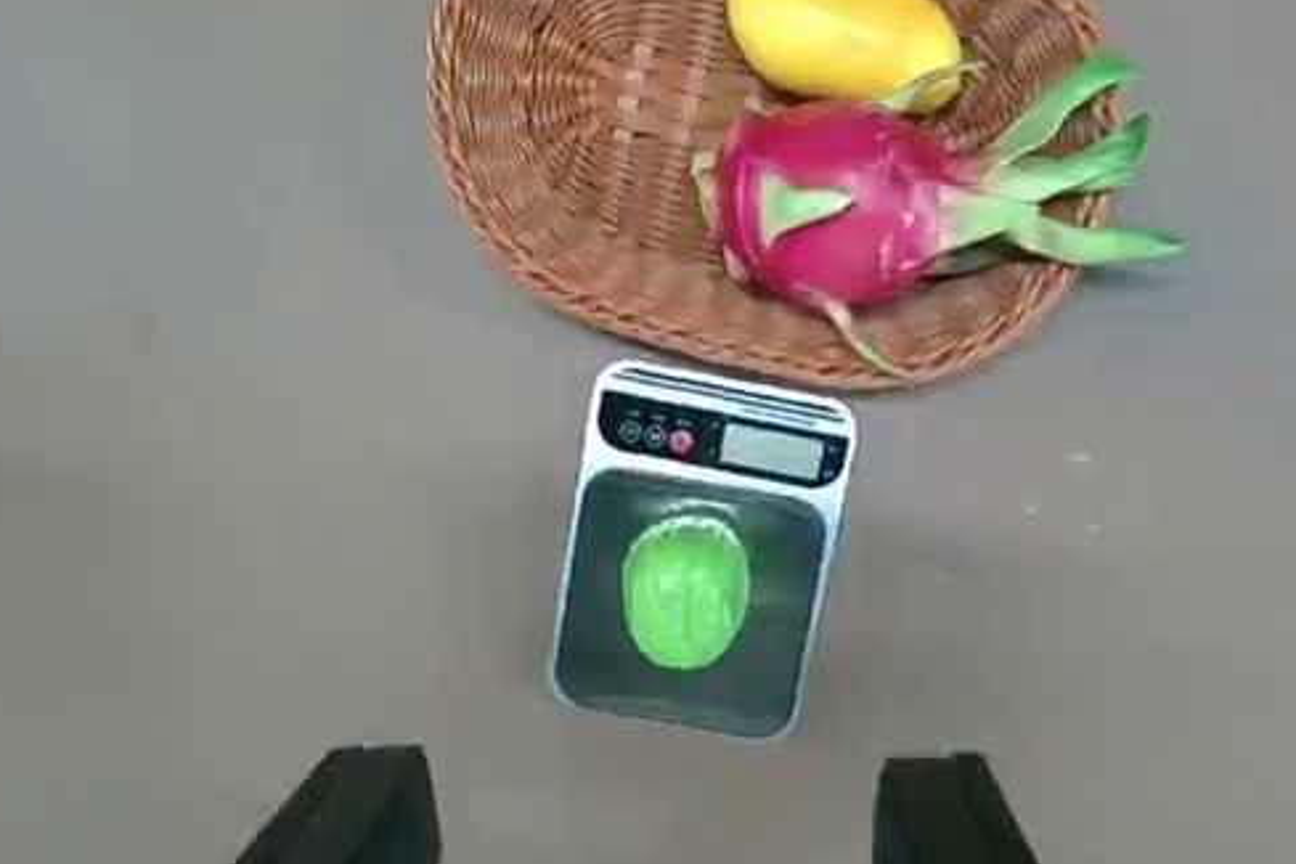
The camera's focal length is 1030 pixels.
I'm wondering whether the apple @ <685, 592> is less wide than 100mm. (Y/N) Y
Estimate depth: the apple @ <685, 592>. Around 50.6cm
